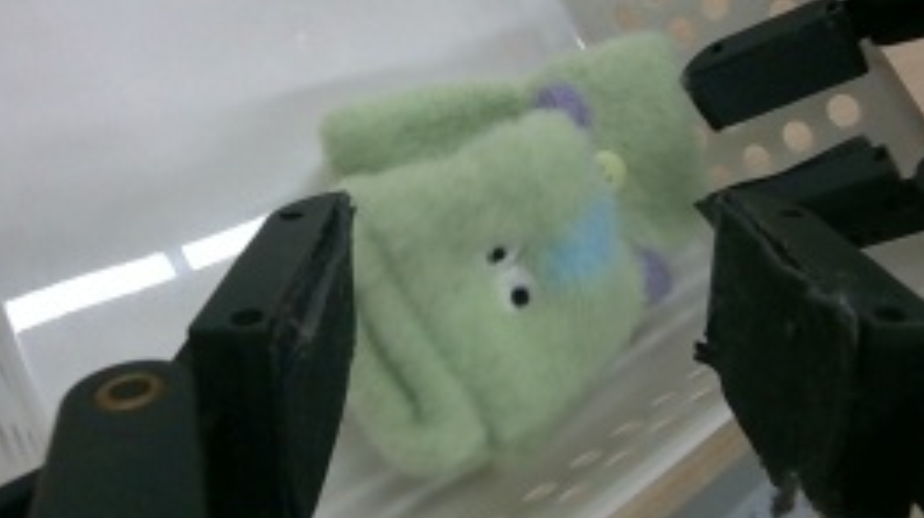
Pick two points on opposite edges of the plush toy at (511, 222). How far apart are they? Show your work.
Physical span ≈ 8.2 cm
Opposite edges: (477, 86), (560, 415)
Apparent span = √((560 − 477)² + (415 − 86)²) = 339 px
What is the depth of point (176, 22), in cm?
20.8
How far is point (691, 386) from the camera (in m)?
0.23
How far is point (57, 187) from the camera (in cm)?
18.1
